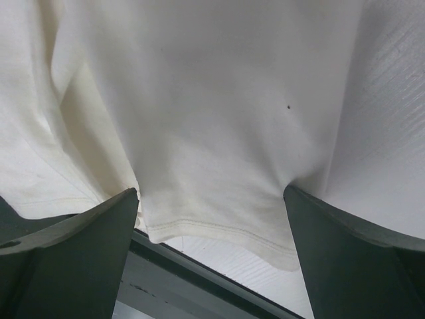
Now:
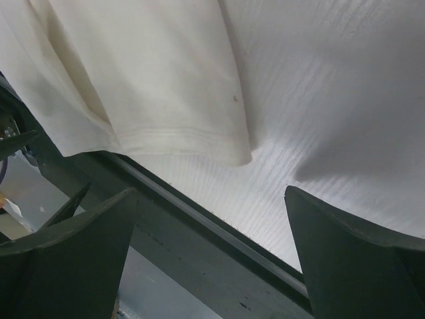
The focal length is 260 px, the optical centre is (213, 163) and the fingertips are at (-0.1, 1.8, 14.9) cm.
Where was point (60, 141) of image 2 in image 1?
[27, 206]
